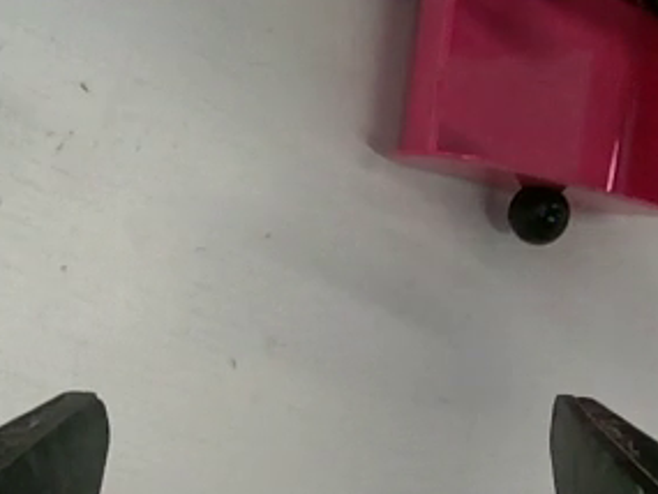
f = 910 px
By what amount is the surface at (x=460, y=335) deeper than the surface at (x=24, y=79)? Reply in plain English.
Relative to the camera, the surface at (x=460, y=335) is deeper than the surface at (x=24, y=79) by 11.5 cm.

Between the surface at (x=460, y=335) and the surface at (x=250, y=326), how far is it? Reply in plain English.
The distance from the surface at (x=250, y=326) to the surface at (x=460, y=335) is 11.9 cm.

Let me check the distance from the surface at (x=24, y=79) to the surface at (x=100, y=462). Reply in plain English.
The straight-line distance between the surface at (x=24, y=79) and the surface at (x=100, y=462) is 21.6 cm.

What depth would a depth sensor at the camera report for the surface at (x=100, y=462)? Reply in plain English.
The distance from the camera to the surface at (x=100, y=462) is 15.1 cm.

depth check: the surface at (x=250, y=326) beyond the surface at (x=88, y=416)? True or false?
true

Distance of the surface at (x=294, y=372) from the lens? Reply in plain English.
The estimated depth of the surface at (x=294, y=372) from the camera is 39.0 cm.

What's the camera depth reading for the surface at (x=319, y=17)? Reply in plain English.
The depth of the surface at (x=319, y=17) is 40.6 cm.

